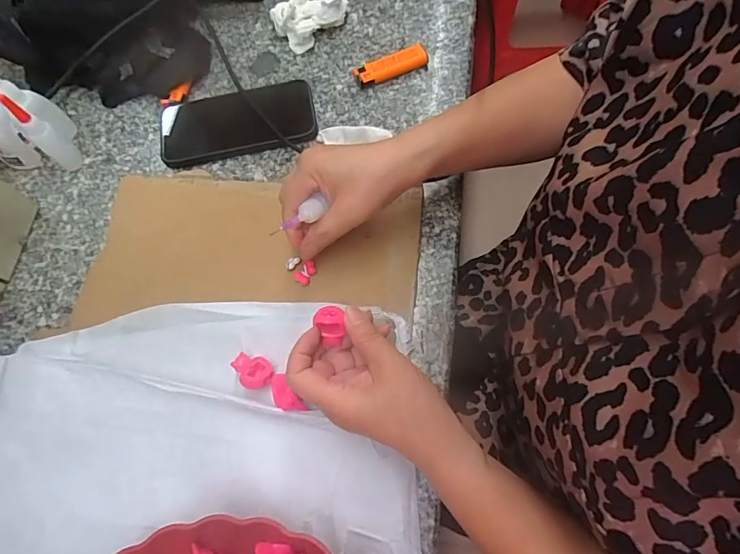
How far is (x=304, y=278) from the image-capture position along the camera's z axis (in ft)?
1.243

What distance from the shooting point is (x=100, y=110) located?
501mm

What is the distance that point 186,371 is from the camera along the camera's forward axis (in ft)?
1.151

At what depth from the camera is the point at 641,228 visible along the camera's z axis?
0.676ft

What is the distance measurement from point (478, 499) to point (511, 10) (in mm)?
1321

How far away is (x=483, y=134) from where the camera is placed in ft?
1.135

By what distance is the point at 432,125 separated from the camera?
1.144 ft

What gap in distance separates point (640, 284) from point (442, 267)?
191 millimetres

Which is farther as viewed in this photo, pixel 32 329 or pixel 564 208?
pixel 32 329

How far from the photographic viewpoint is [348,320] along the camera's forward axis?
30.3 cm

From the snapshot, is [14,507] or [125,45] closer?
[14,507]

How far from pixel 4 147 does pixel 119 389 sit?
0.305 metres

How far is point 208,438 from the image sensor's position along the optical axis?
0.330 m

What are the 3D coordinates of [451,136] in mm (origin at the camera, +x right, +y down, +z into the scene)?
(63, -110, 338)

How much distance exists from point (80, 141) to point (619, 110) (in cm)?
52.4

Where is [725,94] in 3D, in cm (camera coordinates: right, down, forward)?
(15.7, -8.1, 19.1)

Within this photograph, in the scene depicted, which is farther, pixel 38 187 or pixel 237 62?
pixel 237 62

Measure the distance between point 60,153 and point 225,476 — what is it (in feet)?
1.225

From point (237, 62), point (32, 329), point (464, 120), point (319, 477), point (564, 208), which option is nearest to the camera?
point (564, 208)

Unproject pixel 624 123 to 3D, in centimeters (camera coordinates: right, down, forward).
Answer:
(15.0, -9.0, 25.4)

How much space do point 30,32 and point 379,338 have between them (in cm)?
47.6

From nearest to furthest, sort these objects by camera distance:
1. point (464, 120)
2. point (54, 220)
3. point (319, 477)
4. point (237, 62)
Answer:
1. point (319, 477)
2. point (464, 120)
3. point (54, 220)
4. point (237, 62)

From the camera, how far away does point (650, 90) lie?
24.6 centimetres
